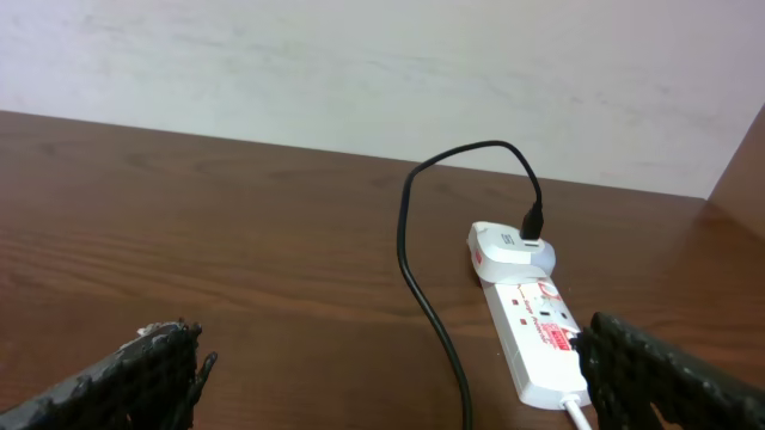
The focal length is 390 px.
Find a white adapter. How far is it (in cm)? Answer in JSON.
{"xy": [514, 262], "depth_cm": 33.8}
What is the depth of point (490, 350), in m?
0.308
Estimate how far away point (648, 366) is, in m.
0.071
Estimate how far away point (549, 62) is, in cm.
55.0
